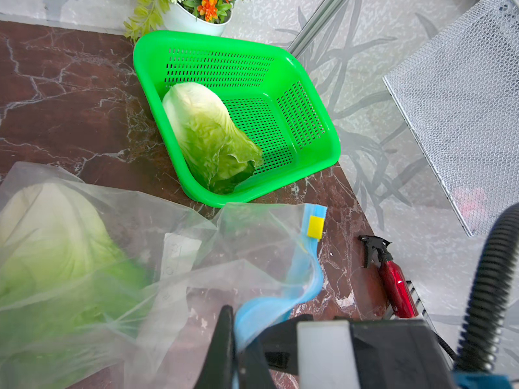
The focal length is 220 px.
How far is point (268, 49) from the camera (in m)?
0.453
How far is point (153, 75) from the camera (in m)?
0.350
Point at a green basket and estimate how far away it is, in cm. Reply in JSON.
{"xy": [259, 80], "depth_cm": 51.0}
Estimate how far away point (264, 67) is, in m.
0.486
